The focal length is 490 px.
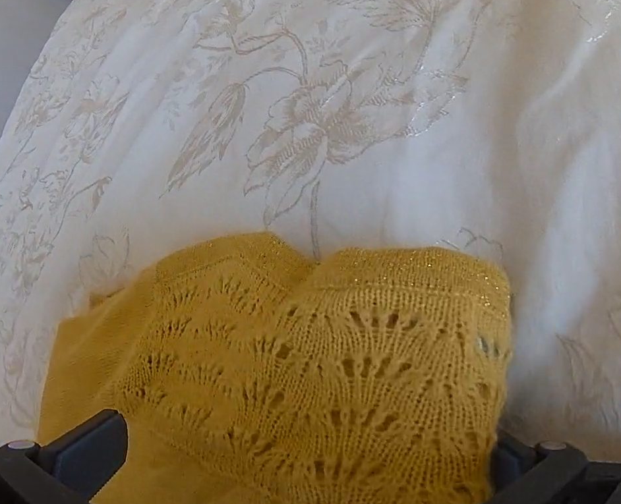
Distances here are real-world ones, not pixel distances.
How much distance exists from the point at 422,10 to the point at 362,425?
6.69 inches

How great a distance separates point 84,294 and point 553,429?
26.1 centimetres

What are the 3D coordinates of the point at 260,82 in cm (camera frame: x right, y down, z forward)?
(-2.5, -8.7, 24.0)

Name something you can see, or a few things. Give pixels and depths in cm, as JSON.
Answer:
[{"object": "bedspread", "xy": [414, 67], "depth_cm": 17.9}]

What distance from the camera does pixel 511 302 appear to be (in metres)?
0.124

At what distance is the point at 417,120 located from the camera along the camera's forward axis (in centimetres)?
16.8

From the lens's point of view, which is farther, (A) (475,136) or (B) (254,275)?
(B) (254,275)

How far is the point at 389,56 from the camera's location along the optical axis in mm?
190

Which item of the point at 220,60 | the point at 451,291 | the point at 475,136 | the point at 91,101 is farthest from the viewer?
the point at 91,101

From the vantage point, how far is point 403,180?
6.38 inches

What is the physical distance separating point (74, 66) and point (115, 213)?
36.9 centimetres

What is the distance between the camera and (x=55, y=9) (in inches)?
53.66

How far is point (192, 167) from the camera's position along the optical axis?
247mm

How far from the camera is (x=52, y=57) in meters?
0.619

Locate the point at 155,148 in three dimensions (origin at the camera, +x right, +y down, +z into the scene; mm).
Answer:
(-93, -64, 284)

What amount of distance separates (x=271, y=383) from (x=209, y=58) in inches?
9.36

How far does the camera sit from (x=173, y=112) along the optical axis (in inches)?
11.43

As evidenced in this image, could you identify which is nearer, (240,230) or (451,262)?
(451,262)
